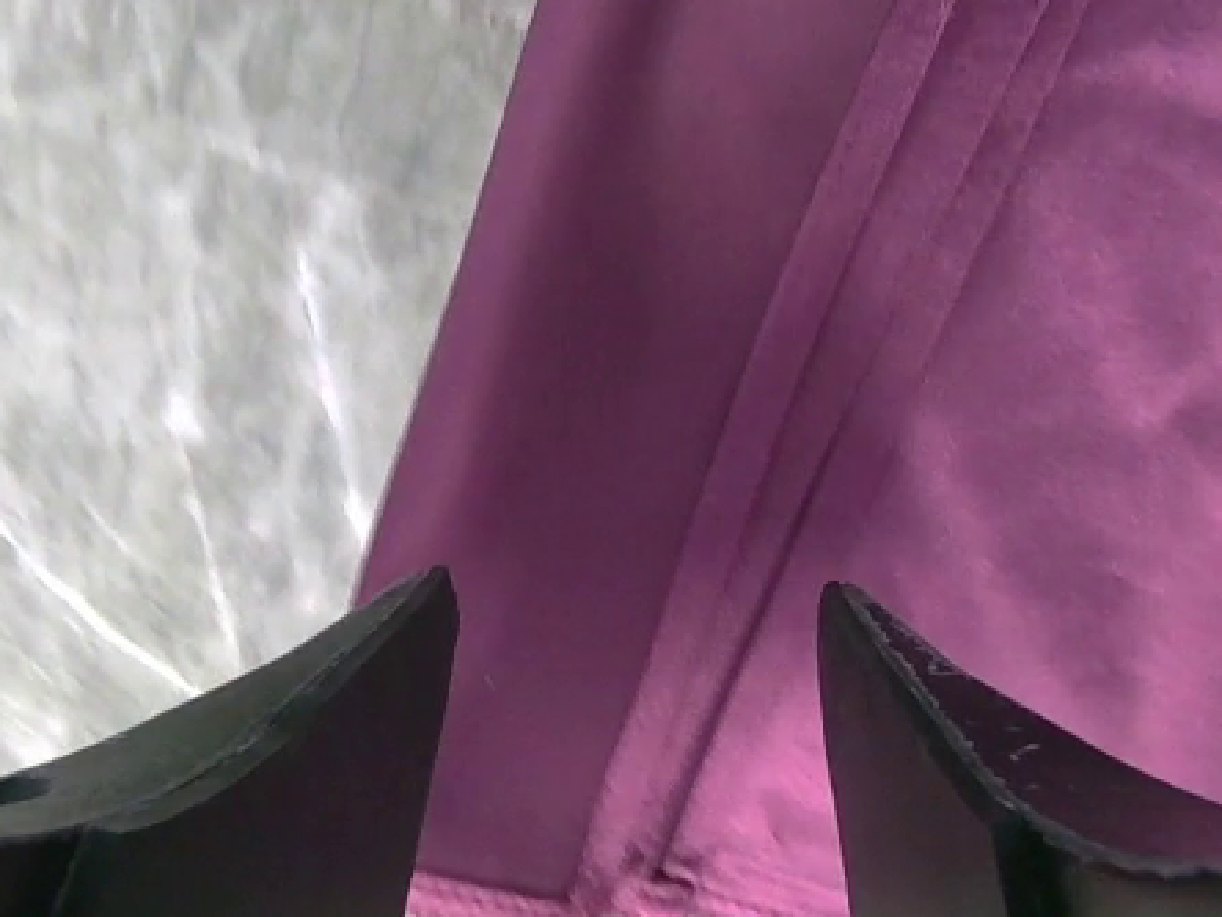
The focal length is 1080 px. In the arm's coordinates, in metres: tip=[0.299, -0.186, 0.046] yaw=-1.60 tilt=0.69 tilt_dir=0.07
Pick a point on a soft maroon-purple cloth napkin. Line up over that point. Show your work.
Soft maroon-purple cloth napkin: at (1019, 221)
Where the gripper would land: (655, 551)
Offset right in the image: about 0.054 m
Offset up in the image: about 0.054 m
Image right, in the arm's axes = (cos(yaw), sin(yaw)) = (cos(-1.60), sin(-1.60)) = (-0.029, -1.000)
Image up, in the arm's axes = (-sin(yaw), cos(yaw)) = (1.000, -0.029)
Move = offset right * image right + offset up * image up = 0.054 * (-0.029, -1.000) + 0.054 * (1.000, -0.029) = (0.052, -0.056) m
Goal = tip + move = (0.299, -0.186) + (0.052, -0.056) = (0.351, -0.242) m
Distance to move = sqrt(0.052^2 + (-0.056)^2) = 0.076 m
Lined up already (within 0.02 m)? 0.076 >= 0.02, so no
